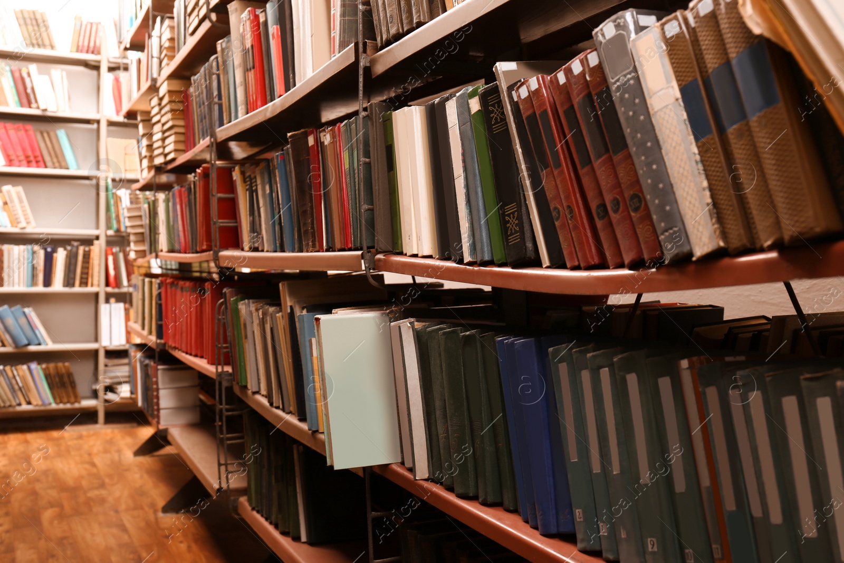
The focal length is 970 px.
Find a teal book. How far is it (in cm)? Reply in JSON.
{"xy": [575, 447], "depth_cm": 107.7}
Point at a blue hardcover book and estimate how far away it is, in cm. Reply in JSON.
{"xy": [555, 438], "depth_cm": 111.7}
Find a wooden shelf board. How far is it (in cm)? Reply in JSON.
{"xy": [292, 260], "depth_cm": 182.3}
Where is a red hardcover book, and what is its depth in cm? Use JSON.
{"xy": [622, 156], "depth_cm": 95.9}
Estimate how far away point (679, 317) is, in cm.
129.7
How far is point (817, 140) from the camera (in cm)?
81.9
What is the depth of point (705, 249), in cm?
87.9
